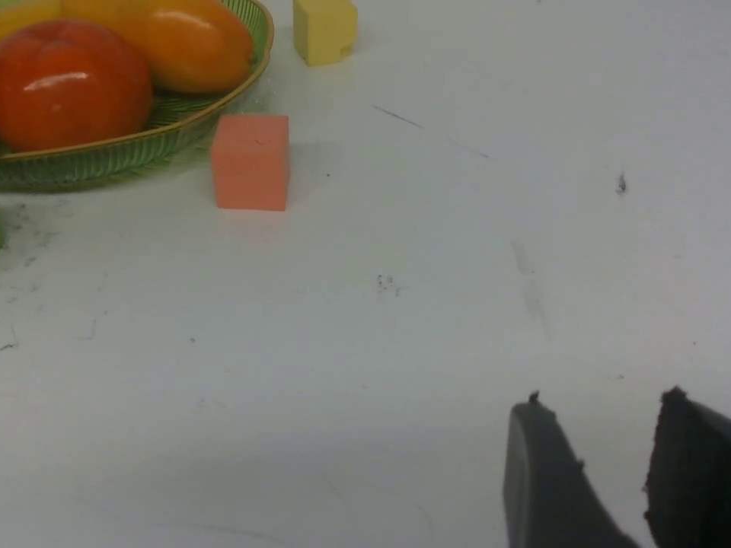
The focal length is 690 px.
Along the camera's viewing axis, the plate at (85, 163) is 0.337 m out.
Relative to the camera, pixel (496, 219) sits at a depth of 0.360 m.
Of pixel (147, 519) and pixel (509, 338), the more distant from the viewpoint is pixel (509, 338).
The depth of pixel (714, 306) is 0.320 m.
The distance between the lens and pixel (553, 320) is 0.308 m.
